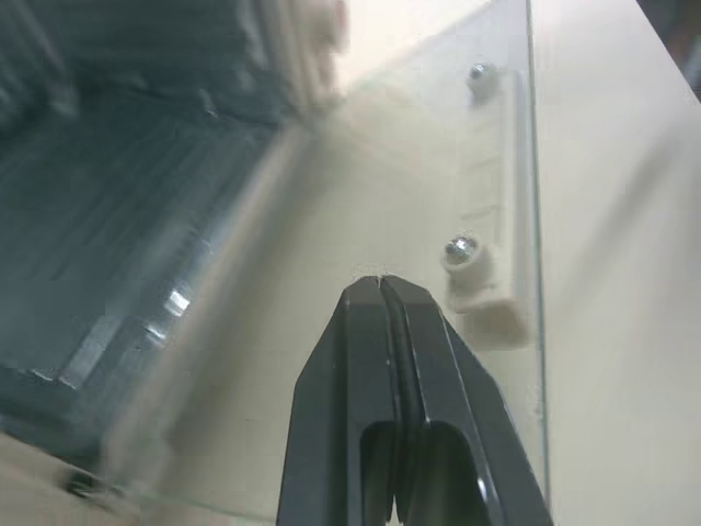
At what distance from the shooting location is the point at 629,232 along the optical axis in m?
0.220

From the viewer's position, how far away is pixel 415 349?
68 mm

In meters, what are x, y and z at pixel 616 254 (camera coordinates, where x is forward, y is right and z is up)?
(0.211, 0.131, 0.005)

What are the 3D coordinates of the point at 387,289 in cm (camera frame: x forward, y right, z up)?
(8.2, 0.7, -0.5)

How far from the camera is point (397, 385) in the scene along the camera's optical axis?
0.065m

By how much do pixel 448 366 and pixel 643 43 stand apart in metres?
0.394

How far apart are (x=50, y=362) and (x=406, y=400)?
0.205 metres

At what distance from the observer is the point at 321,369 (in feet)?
0.220

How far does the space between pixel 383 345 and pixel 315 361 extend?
0.036 ft

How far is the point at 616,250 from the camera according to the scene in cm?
21.4

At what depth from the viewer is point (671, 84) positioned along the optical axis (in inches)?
11.64

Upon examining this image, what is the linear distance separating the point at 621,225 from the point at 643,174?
4.5 centimetres

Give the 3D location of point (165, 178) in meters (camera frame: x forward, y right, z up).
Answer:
(0.287, -0.123, 0.058)

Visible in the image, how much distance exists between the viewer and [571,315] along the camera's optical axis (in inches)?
7.57

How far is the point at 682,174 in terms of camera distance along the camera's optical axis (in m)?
0.240

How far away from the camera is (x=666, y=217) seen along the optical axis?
0.222m
